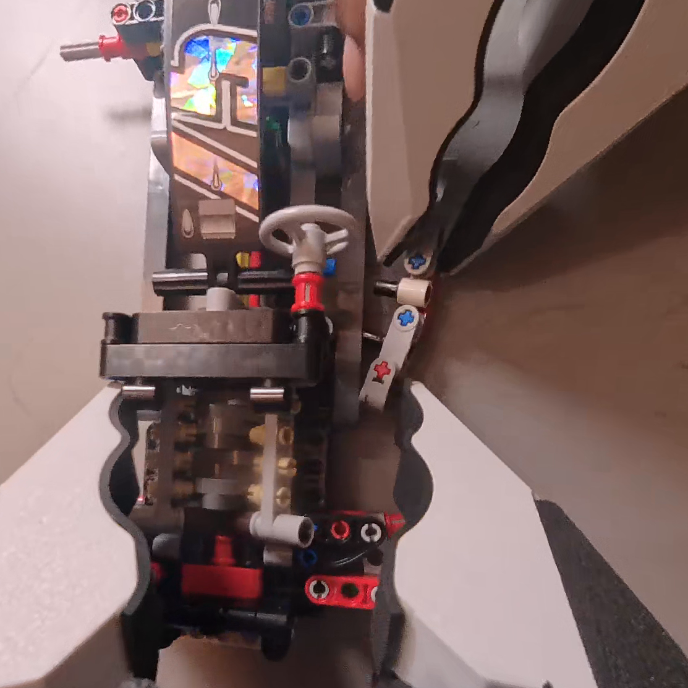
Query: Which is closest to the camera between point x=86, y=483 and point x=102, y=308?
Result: Point x=86, y=483.
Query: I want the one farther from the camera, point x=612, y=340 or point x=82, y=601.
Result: Point x=612, y=340.
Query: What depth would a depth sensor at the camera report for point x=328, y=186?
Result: 16.2 centimeters.
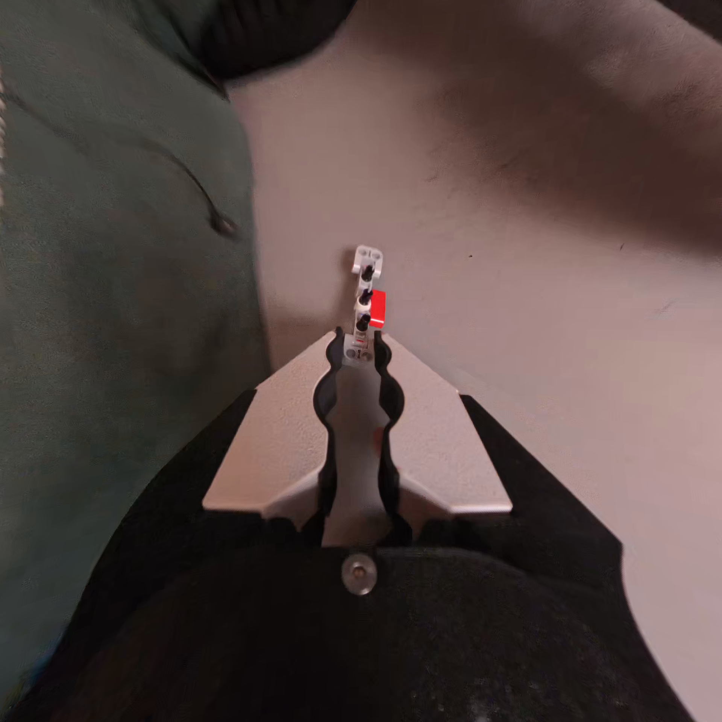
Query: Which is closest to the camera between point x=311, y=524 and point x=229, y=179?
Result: Point x=311, y=524.
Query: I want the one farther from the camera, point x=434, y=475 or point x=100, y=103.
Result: Point x=100, y=103.
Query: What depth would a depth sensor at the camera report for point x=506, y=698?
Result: 3.8 centimeters.
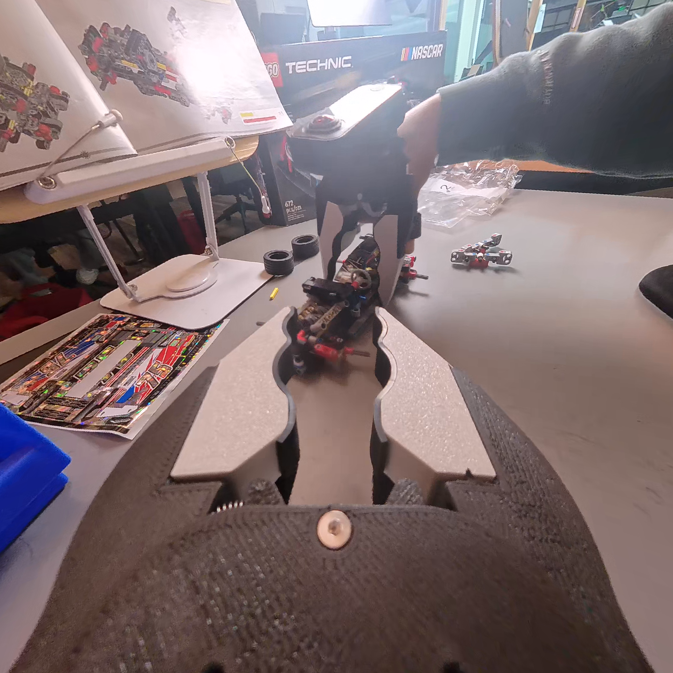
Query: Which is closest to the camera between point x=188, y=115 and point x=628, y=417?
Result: Point x=628, y=417.
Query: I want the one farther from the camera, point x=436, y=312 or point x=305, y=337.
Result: Point x=436, y=312.
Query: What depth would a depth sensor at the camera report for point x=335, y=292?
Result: 27.5 centimeters.
